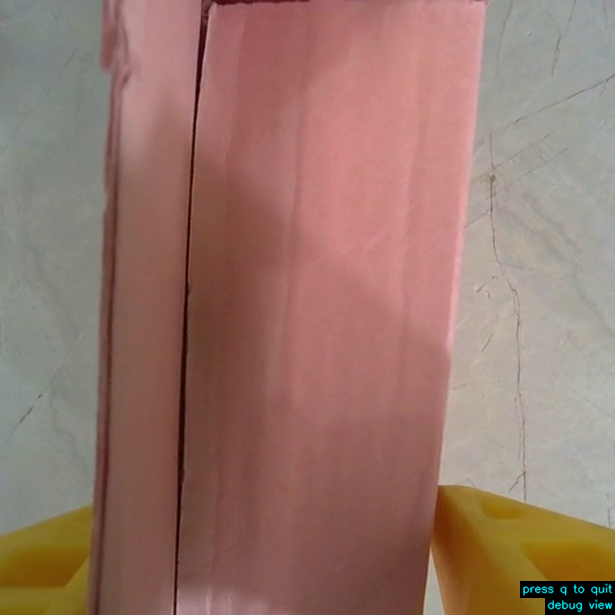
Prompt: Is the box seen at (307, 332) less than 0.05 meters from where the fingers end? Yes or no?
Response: Yes.

